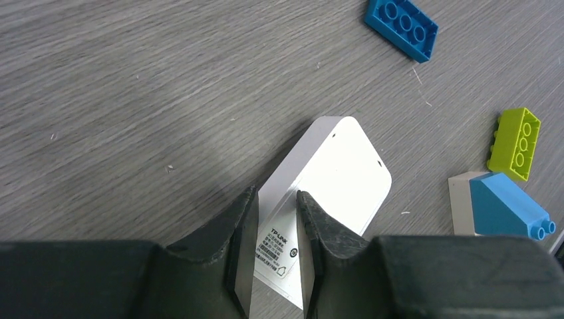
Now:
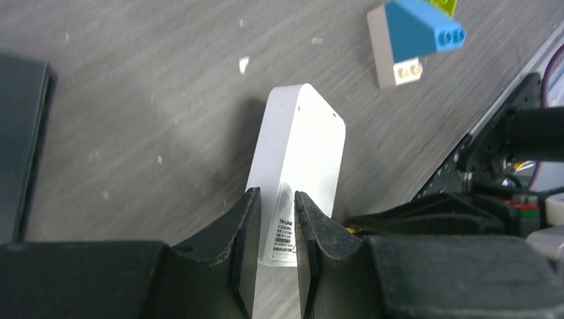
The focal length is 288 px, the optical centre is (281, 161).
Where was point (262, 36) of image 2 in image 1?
hidden
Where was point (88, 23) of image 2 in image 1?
hidden
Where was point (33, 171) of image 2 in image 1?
out of view
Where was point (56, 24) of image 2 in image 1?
hidden
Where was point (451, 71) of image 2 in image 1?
hidden
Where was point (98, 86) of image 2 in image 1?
hidden
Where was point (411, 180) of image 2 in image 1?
out of view
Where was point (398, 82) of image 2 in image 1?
hidden
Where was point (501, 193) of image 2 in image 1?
out of view
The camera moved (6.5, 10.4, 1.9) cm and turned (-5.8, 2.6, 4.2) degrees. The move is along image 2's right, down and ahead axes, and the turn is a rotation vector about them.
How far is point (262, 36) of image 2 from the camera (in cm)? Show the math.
Same point in image 1: hidden, so can't triangulate
Estimated depth: about 19.9 cm
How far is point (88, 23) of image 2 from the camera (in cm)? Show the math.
Same point in image 1: hidden, so can't triangulate
Estimated depth: about 15.1 cm
